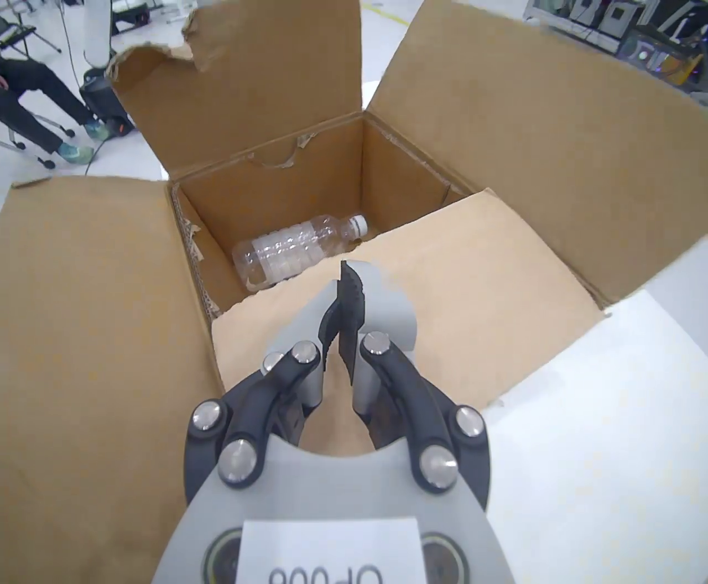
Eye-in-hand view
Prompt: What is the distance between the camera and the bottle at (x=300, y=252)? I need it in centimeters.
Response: ~37.3 cm.

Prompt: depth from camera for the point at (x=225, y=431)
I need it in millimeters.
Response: ~68 mm.

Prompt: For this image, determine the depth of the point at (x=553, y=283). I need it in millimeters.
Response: ~172 mm.

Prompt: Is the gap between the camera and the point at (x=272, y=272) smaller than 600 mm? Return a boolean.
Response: True

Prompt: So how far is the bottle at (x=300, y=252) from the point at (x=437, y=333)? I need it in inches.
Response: ~10.1 in.

